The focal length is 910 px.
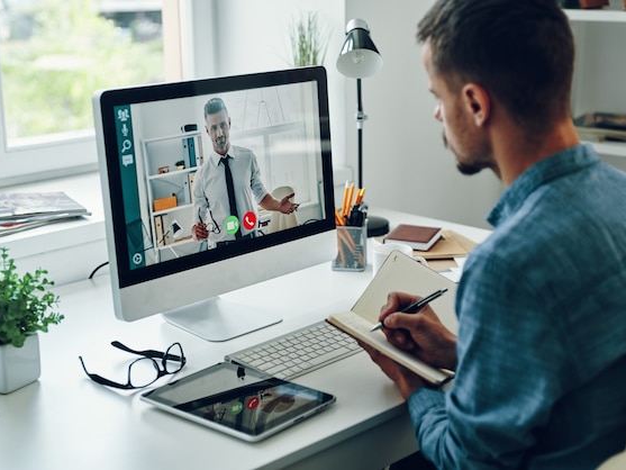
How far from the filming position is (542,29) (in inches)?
44.1

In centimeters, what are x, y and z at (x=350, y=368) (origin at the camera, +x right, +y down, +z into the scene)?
(6, 22, 152)

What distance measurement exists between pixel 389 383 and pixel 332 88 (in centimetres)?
122

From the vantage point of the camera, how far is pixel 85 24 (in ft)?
7.94

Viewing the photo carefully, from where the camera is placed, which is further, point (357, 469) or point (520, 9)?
point (357, 469)

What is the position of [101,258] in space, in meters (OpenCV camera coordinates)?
(-0.48, 0.05, 2.05)

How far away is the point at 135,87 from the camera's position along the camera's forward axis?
1.49 metres

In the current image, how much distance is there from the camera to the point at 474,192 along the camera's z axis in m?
2.89

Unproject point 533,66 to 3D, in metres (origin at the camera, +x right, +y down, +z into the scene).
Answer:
(0.27, -0.21, 1.12)

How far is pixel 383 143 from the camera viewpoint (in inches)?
103

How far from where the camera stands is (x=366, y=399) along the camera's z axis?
4.59ft

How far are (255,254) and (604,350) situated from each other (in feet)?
2.52

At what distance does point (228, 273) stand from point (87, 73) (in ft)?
3.48

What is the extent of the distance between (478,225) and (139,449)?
1883 millimetres

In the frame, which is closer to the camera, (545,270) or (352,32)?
(545,270)

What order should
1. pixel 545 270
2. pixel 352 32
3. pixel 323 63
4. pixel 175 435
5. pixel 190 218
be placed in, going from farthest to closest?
pixel 323 63
pixel 352 32
pixel 190 218
pixel 175 435
pixel 545 270

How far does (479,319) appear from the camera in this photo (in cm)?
109

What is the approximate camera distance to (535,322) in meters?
1.05

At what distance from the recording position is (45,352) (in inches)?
62.8

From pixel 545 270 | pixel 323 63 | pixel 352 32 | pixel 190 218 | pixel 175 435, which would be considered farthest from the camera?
pixel 323 63

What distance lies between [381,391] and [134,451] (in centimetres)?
40

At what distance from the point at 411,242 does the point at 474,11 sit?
3.30ft

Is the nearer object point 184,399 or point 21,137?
point 184,399
